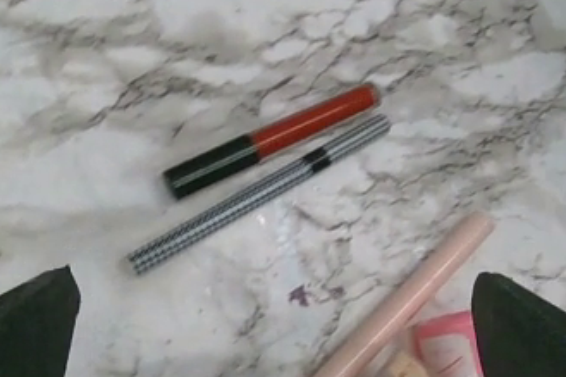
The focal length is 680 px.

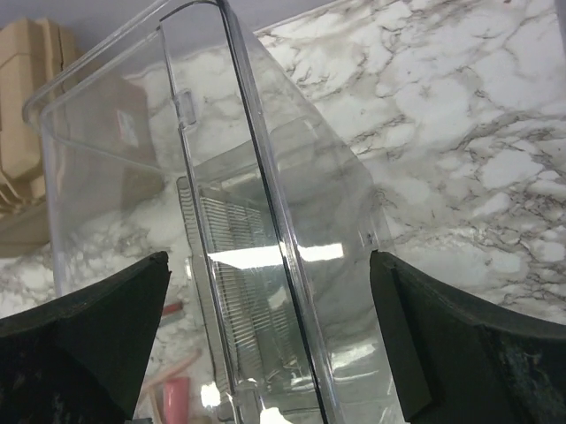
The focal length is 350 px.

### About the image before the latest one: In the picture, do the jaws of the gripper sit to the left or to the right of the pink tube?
left

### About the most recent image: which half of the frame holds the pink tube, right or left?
left

